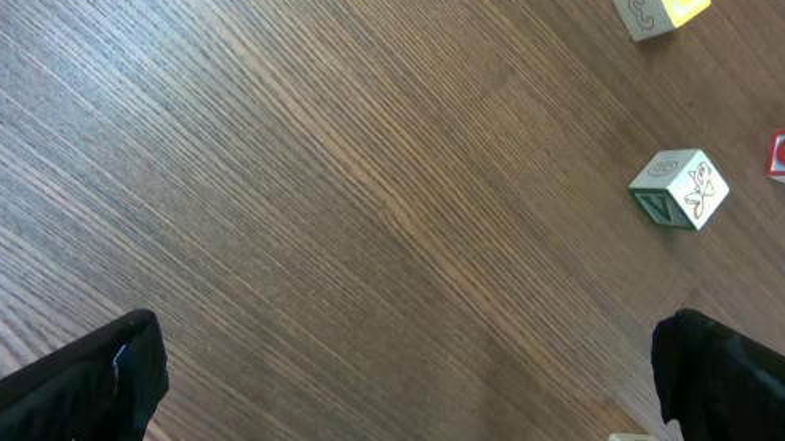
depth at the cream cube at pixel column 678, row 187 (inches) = 10.1
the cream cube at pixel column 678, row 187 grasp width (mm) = 40
